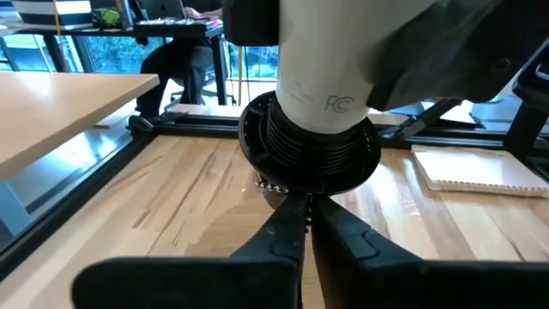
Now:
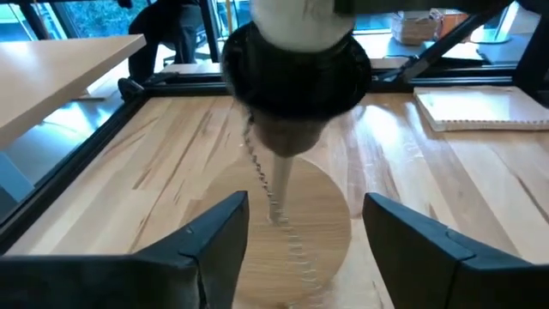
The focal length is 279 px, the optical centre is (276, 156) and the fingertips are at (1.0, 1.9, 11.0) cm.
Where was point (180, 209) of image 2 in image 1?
[179, 252]
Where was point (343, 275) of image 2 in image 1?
out of view
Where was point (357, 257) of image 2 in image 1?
out of view
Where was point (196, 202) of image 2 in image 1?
[193, 246]
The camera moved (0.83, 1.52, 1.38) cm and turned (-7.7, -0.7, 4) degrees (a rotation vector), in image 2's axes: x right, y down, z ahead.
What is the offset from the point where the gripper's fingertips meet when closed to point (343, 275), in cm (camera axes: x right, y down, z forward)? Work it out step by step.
Same point in image 1: out of view, so can't triangulate
Depth by eye: about 26.2 cm
Right of the camera = (x - centre x) * depth / focal length = (343 - 276) * 26.2 / 279 = 6.3 cm
Down from the camera = (y - centre y) * depth / focal length = (275 - 156) * 26.2 / 279 = 11.2 cm
Offset = (right, down, depth) - fingertips = (6.3, 11.2, 26.2) - (1.0, 1.9, 11.0) = (5.3, 9.3, 15.2) cm
Would closing now pinch that exact spot? no
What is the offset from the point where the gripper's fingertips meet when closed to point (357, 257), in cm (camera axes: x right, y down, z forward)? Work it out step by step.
Same point in image 1: out of view, so can't triangulate
Depth by eye: about 27.4 cm
Right of the camera = (x - centre x) * depth / focal length = (357 - 276) * 27.4 / 279 = 8.0 cm
Down from the camera = (y - centre y) * depth / focal length = (257 - 156) * 27.4 / 279 = 9.9 cm
Offset = (right, down, depth) - fingertips = (8.0, 9.9, 27.4) - (1.0, 1.9, 11.0) = (7.0, 8.0, 16.4) cm
Would closing now pinch that exact spot? no
